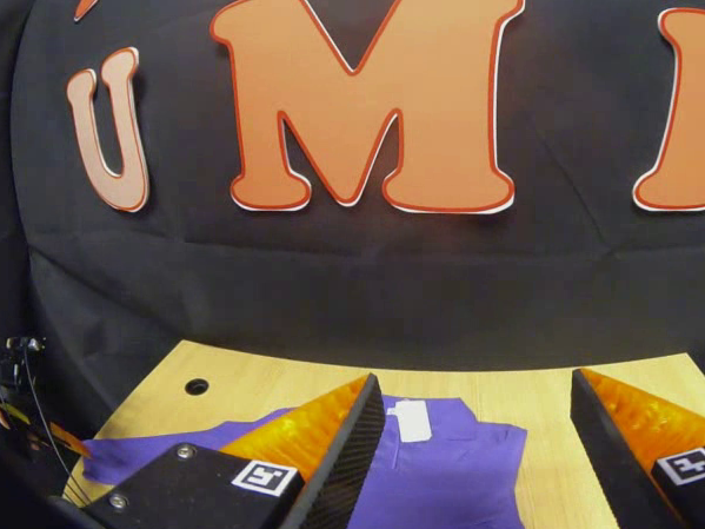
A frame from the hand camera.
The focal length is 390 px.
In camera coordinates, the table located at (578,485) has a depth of 37.6 centimetres.
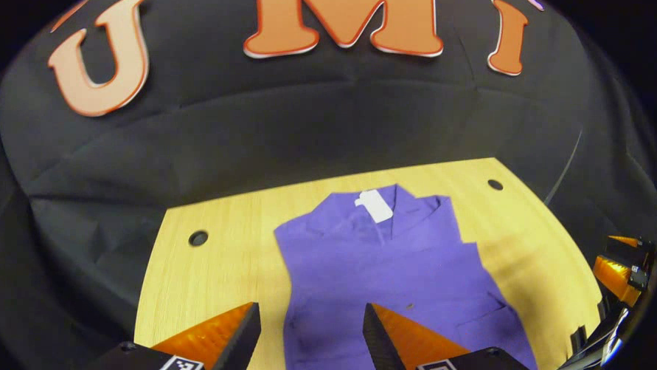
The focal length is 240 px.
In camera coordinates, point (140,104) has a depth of 32.9 centimetres.
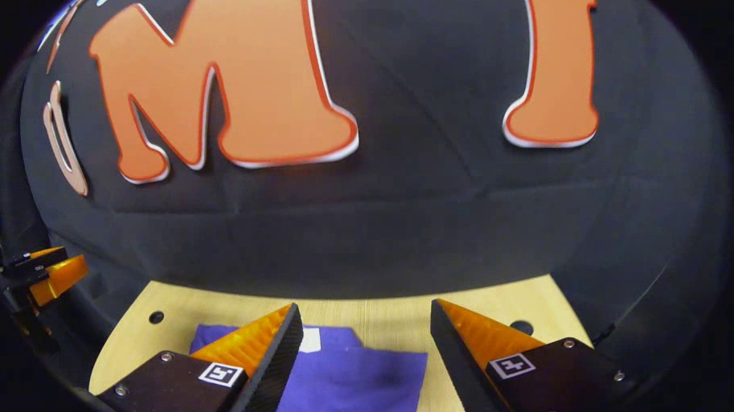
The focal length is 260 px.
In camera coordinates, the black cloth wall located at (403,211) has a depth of 32.7 centimetres.
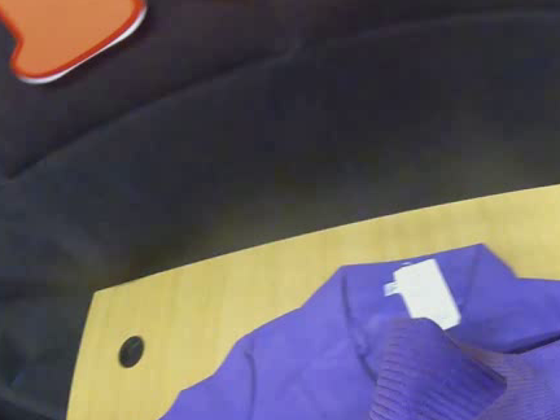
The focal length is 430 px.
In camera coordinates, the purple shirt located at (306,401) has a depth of 38.3 centimetres.
